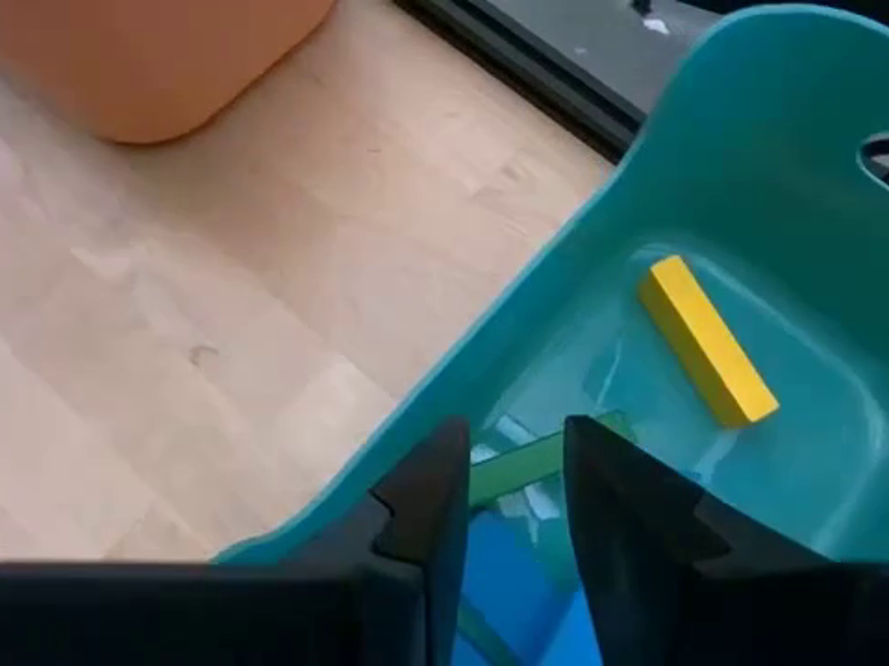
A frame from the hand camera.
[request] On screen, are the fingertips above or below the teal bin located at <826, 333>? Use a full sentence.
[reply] The fingertips appear below the teal bin located at <826, 333> in the picture.
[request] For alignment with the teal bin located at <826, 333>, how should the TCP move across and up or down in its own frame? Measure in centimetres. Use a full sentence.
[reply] To center the teal bin located at <826, 333> on the tool axis, the gripper moves 15.4 centimetres right and 3.8 centimetres down.
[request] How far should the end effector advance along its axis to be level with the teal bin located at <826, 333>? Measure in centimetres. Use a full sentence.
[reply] Moving straight along its axis, the tool tip reaches the level of the teal bin located at <826, 333> after 15.6 centimetres.
